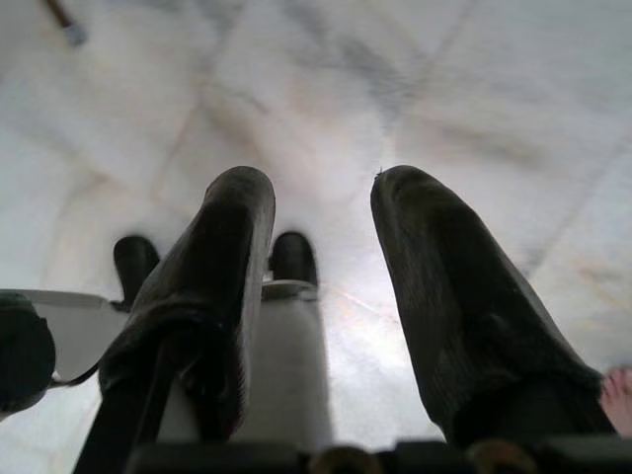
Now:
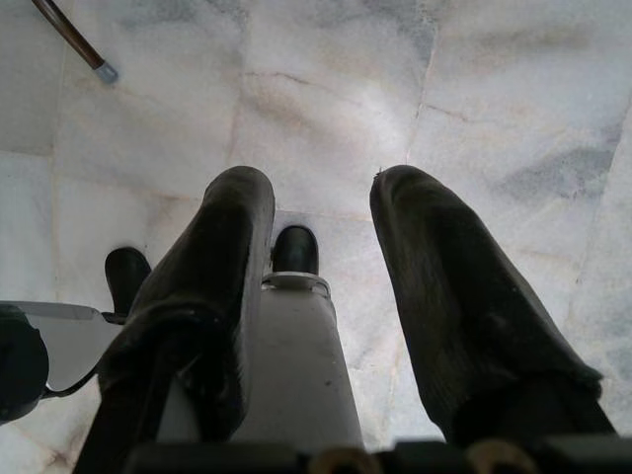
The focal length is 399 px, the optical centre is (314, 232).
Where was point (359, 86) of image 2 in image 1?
[316, 132]
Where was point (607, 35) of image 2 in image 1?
[558, 165]
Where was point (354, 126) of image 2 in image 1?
[298, 169]
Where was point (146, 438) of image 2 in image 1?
on the gripper
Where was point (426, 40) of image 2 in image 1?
[393, 111]
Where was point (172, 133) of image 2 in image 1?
[121, 116]
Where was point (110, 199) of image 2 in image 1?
[40, 158]
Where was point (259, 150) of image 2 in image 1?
[201, 160]
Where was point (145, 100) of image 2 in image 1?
[105, 74]
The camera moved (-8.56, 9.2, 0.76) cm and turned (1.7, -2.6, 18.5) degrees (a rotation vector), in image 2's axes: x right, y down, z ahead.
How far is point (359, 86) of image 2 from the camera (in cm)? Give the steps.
Match in image 1: (316, 132)
Lens distortion: small
Corrected for the turn = (316, 132) rotated by (-1.7, 2.6, -18.5) degrees = (304, 146)
Shift in y = 146 − 86 = 60 px
Pixels from centre = 146 − 232 = -86 px
Depth = (focal length × move down − pixels from centre × move ahead) / shift = (399 × 9.2 − (-86) × 0.76) / 60 = (3670.8 − (-65.36)) / 60 = 3736.16 / 60 = 62.3 cm
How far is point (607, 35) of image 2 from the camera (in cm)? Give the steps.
Match in image 1: (558, 165)
Lens distortion: small
Corrected for the turn = (558, 165) rotated by (-1.7, 2.6, -18.5) degrees = (548, 97)
Shift in y = 97 − 35 = 62 px
Pixels from centre = 97 − 232 = -135 px
Depth = (focal length × move down − pixels from centre × move ahead) / shift = (399 × 9.2 − (-135) × 0.76) / 62 = (3670.8 − (-102.6)) / 62 = 3773.4 / 62 = 60.9 cm
